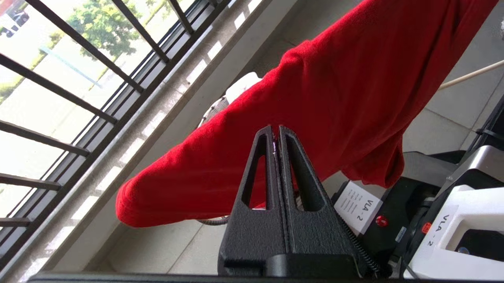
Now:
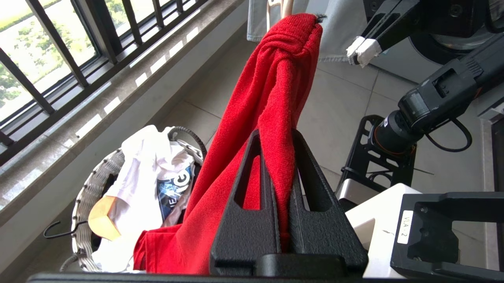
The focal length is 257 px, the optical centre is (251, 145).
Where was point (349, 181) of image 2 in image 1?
[487, 148]
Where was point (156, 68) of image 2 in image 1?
[254, 6]
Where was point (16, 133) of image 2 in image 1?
[144, 81]
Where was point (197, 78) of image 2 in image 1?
[296, 11]
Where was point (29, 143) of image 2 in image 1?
[154, 89]
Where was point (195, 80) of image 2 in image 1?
[293, 14]
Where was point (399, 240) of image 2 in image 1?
out of view
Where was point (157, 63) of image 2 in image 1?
[255, 0]
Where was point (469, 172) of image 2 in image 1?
out of view
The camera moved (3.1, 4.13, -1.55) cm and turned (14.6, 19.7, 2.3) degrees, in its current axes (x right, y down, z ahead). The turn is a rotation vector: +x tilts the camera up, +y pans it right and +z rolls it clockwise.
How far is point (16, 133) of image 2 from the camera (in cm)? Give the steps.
Same point in image 1: (144, 81)
Lens distortion: small
With the camera's turn undone = (144, 81) rotated by (-14.6, -19.7, -2.3) degrees = (21, 148)
Disparity in y = 148 - 133 = 15 px
Pixels from centre = 148 - 145 = 3 px
Depth = (focal length * move down - pixels from centre * move ahead) / disparity = (257 * 4.13 - 3 * (-1.55)) / 15 = (1061.41 - (-4.65)) / 15 = 1066.06 / 15 = 71.1 cm
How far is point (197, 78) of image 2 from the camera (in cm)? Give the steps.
Same point in image 1: (296, 11)
Lens distortion: small
With the camera's turn undone = (296, 11) rotated by (-14.6, -19.7, -2.3) degrees = (203, 86)
Disparity in y = 86 - 78 = 8 px, too small to triangulate
Depth ~ 130.6 cm
